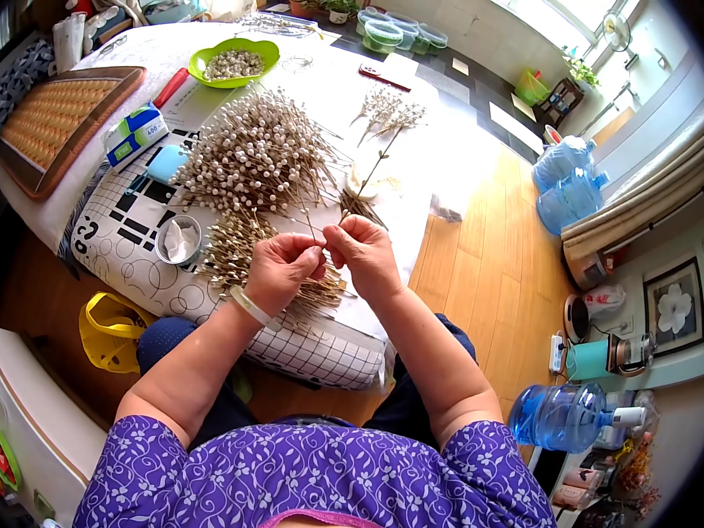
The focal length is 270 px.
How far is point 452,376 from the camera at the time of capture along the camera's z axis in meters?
0.302

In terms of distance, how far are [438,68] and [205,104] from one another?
1831 millimetres

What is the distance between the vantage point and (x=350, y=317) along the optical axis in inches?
16.81

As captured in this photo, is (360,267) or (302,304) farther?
(302,304)

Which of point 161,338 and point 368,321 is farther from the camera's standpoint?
point 368,321

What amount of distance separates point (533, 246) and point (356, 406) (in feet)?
3.792

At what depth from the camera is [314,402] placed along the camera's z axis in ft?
2.397

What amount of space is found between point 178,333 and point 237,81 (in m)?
0.579

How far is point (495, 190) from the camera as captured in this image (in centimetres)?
120.8

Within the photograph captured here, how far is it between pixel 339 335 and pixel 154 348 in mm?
276

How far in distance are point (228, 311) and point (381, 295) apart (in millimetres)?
178

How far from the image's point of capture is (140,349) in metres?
0.271

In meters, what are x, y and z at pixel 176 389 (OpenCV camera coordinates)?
(-0.192, 0.142, 0.229)

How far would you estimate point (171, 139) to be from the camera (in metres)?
0.437

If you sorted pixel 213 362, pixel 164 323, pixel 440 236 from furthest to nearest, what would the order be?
1. pixel 440 236
2. pixel 164 323
3. pixel 213 362

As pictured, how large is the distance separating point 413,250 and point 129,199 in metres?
0.573

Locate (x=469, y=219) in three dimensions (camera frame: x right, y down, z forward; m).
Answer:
(0.508, -0.190, 1.072)

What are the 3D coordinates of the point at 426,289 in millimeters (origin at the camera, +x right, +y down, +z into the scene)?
(267, 90, 935)

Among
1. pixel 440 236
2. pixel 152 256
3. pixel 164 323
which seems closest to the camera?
pixel 164 323

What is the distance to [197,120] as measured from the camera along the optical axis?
46.0cm

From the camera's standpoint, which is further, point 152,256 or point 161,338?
point 152,256

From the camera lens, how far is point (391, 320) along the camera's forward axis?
325 millimetres

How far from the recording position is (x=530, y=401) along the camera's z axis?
0.786m
